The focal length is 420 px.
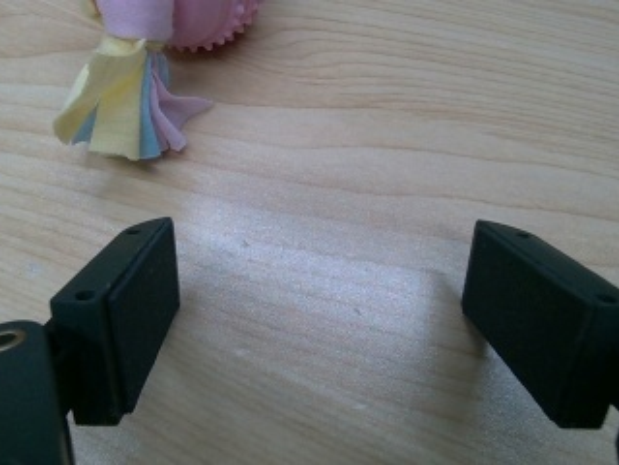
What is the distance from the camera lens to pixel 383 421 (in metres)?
0.092

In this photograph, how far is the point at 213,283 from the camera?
10.5cm

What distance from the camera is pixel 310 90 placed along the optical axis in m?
0.138

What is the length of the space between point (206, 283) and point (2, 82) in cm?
10.3

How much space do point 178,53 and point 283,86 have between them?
40 millimetres

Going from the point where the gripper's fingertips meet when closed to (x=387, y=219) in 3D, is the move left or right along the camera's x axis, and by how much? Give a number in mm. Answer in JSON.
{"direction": "right", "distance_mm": 18}

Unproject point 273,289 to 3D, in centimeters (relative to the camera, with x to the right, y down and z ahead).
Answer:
(-0.9, 1.4, 10.5)

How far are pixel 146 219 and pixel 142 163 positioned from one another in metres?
0.019

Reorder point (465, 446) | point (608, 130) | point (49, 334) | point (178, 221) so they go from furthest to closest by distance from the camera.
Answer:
point (608, 130) > point (178, 221) > point (465, 446) > point (49, 334)

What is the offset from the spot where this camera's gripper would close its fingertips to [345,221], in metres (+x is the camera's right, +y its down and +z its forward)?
(0.007, -0.009, 0.003)

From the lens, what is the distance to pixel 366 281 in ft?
0.353

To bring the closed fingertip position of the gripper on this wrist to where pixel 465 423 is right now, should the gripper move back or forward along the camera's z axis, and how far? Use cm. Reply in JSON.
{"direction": "back", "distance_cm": 2.0}

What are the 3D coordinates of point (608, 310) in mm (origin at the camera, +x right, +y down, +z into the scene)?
(42, 11, 62)

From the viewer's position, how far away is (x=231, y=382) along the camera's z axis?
0.094 meters

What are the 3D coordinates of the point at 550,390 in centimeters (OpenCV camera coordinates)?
(3.9, 2.5, 7.0)

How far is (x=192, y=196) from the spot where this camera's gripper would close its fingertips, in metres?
0.040

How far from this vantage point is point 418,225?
116 mm

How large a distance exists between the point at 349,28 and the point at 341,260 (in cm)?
9.3

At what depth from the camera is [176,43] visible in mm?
129

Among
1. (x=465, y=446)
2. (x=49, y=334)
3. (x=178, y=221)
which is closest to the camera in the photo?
(x=49, y=334)

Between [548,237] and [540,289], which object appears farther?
[548,237]

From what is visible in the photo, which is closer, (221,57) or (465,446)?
(465,446)

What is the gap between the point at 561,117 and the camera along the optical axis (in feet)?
0.452

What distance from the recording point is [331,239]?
11.3cm

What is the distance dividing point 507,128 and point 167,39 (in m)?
0.105

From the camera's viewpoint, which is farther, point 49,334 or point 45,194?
point 45,194

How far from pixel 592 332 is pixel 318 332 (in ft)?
0.181
